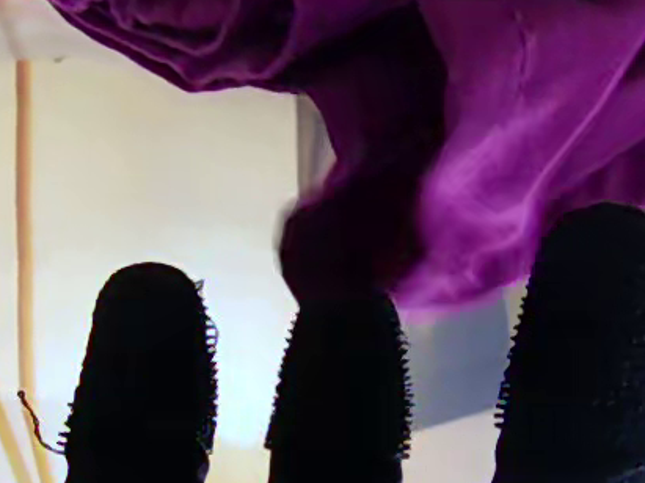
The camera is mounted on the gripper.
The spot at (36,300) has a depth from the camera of 647 mm.
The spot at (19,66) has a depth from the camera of 619 mm.
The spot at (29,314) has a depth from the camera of 645 mm.
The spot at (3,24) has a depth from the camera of 477 mm.
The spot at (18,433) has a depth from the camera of 636 mm.
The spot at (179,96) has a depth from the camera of 704 mm.
